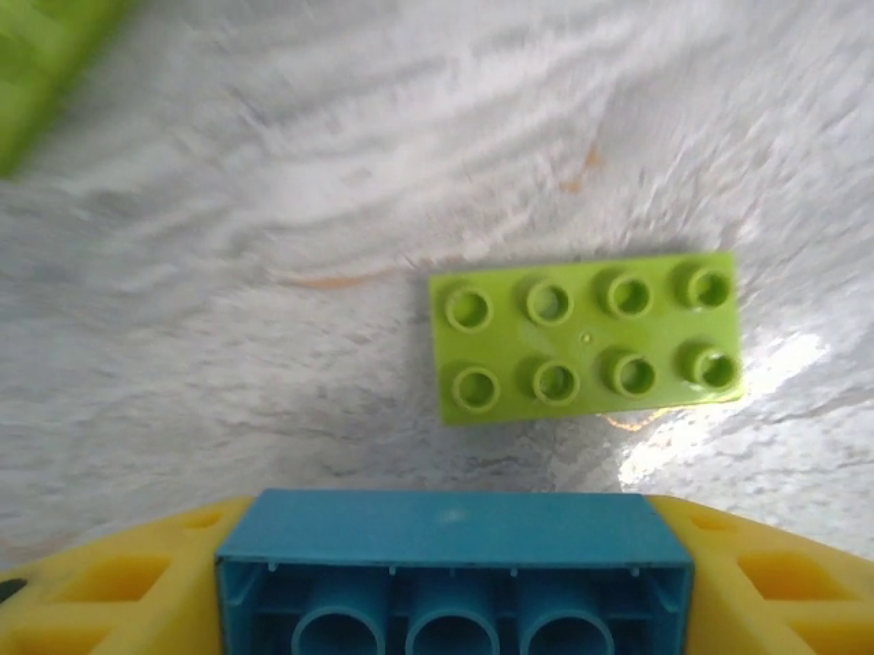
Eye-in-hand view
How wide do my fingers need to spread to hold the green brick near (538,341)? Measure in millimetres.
31mm

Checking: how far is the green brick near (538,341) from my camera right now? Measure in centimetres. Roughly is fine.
11cm

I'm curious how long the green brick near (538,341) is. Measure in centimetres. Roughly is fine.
6cm

